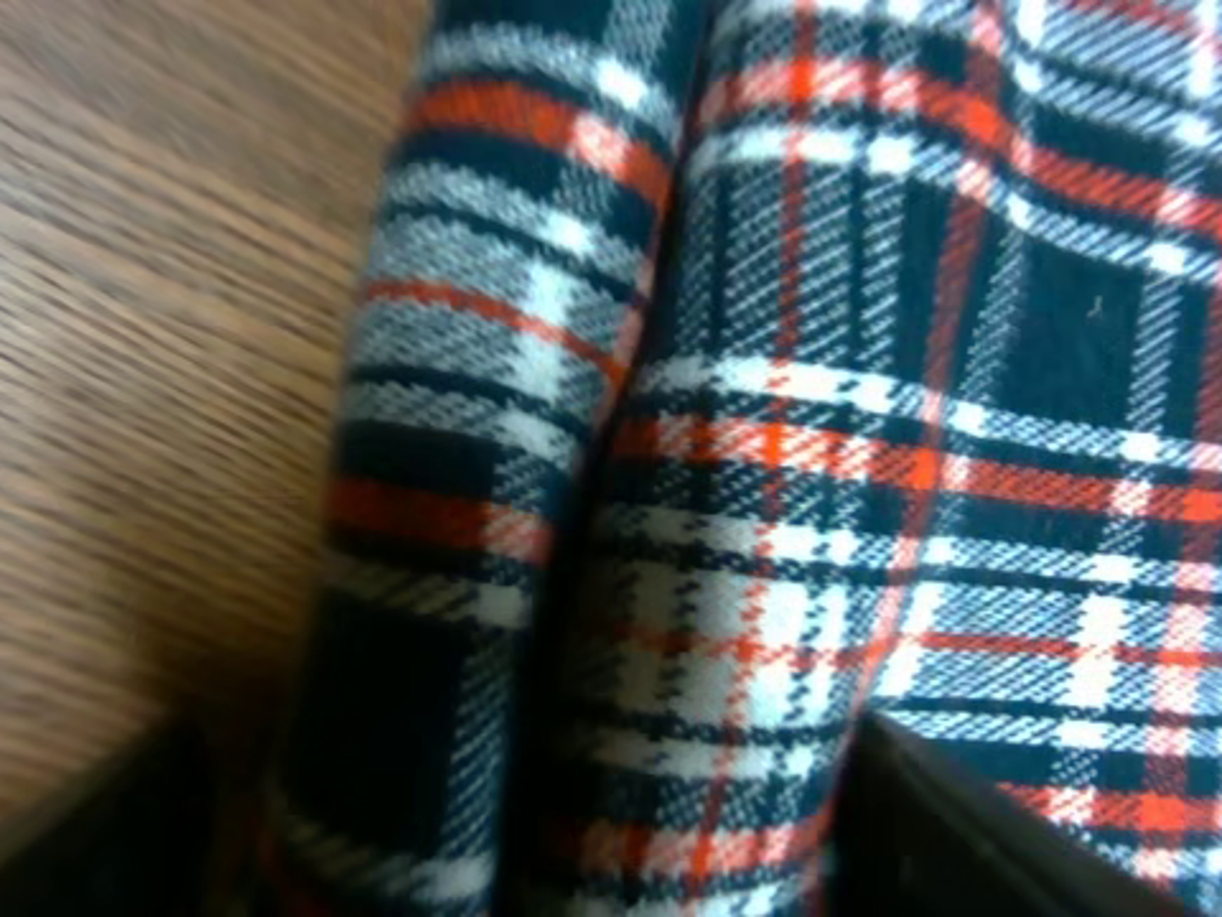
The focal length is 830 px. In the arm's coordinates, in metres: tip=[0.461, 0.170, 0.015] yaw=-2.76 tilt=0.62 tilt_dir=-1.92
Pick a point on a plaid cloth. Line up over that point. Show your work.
Plaid cloth: at (1050, 360)
Spot straight below the gripper: (527, 752)
Error right in the picture ≈ 0.071 m
Error up in the picture ≈ 0.048 m
Picture right, in the arm's axes = (cos(yaw), sin(yaw)) = (cos(-2.76), sin(-2.76)) = (-0.928, -0.372)
Picture up, in the arm's axes = (-sin(yaw), cos(yaw)) = (0.372, -0.928)
Move = error right × picture right + error up × picture up = 0.071 × (-0.928, -0.372) + 0.048 × (0.372, -0.928) = (-0.048, -0.071) m
New position = tip + move = (0.461, 0.170) + (-0.048, -0.071) = (0.413, 0.099) m
Length of the move = √((-0.048)² + (-0.071)²) = 0.086 m
Already lined up (within 0.02 m)? 0.086 ≥ 0.02, so no
